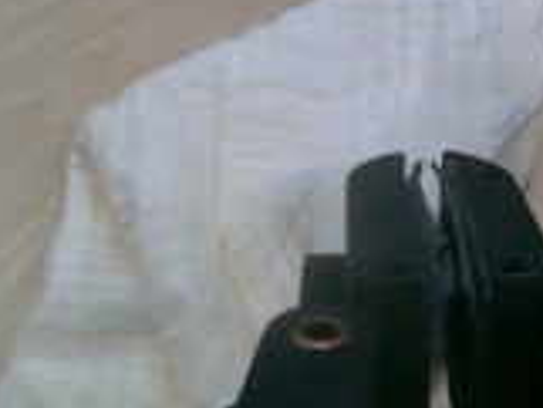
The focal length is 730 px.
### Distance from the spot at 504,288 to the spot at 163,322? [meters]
0.134 meters or so.

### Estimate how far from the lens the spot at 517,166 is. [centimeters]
26.1 centimeters or so.

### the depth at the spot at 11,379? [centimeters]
The depth is 18.8 centimeters.

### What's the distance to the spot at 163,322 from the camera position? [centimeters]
Maybe 19.8 centimeters.

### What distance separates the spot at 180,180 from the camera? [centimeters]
Roughly 22.3 centimeters.

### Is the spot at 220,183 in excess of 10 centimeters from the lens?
Yep

